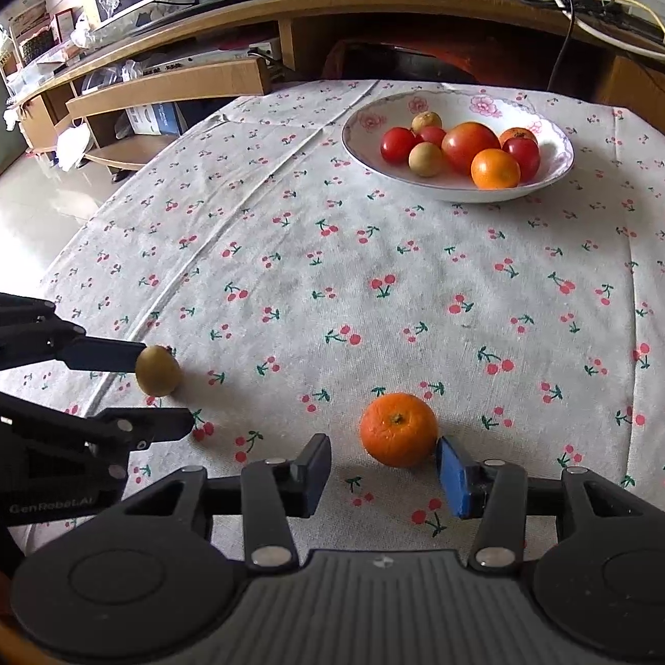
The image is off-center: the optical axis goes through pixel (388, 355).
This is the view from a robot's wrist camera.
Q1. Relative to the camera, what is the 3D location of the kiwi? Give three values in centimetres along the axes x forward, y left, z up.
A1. (17.4, 11.7, -0.8)

